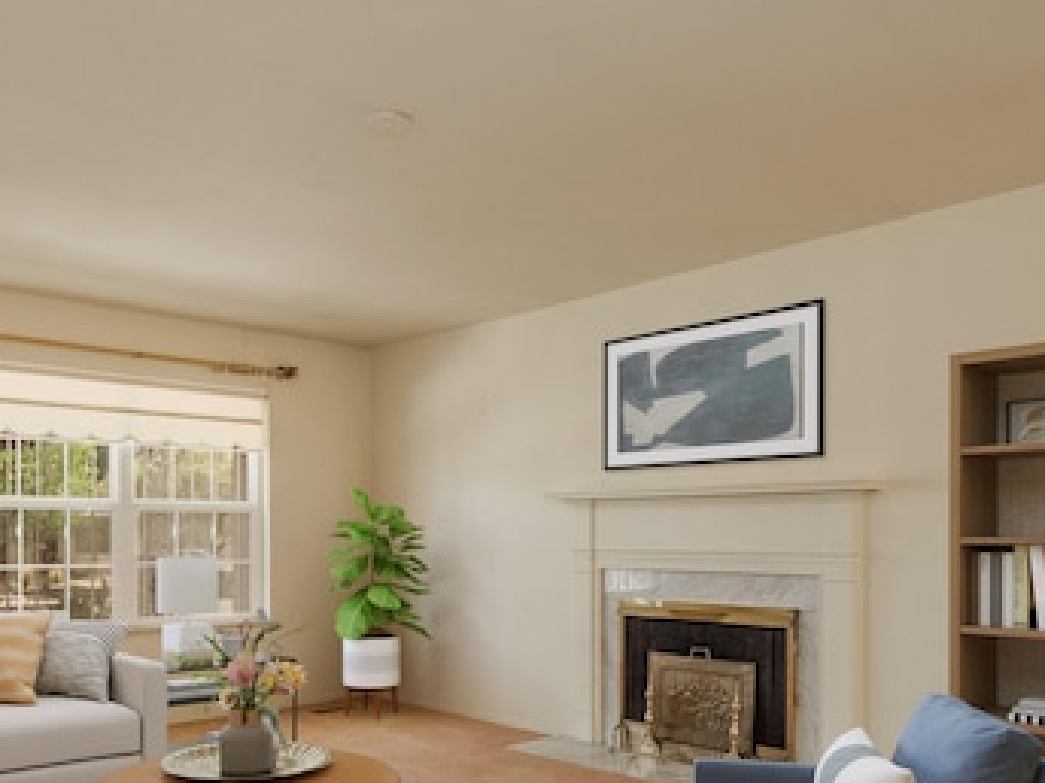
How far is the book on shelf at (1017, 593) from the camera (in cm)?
381.2
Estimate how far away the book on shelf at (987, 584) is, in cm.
392.6
